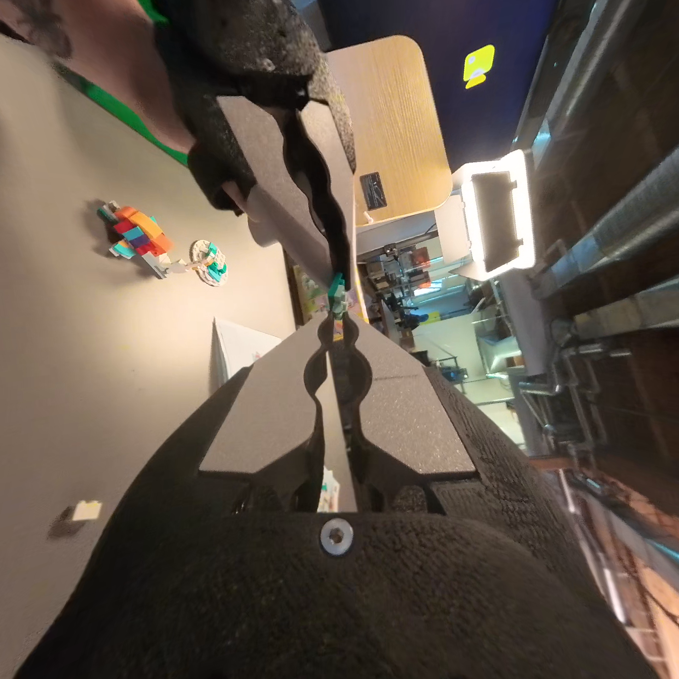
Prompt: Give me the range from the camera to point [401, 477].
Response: 66 millimeters.

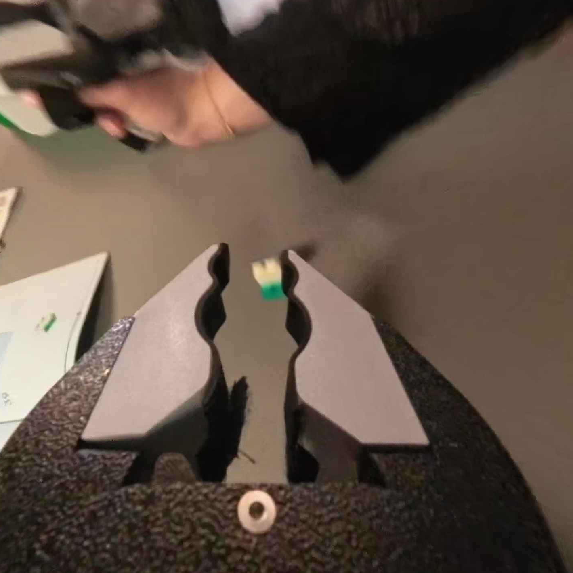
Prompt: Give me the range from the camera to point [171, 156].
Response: 278 millimeters.

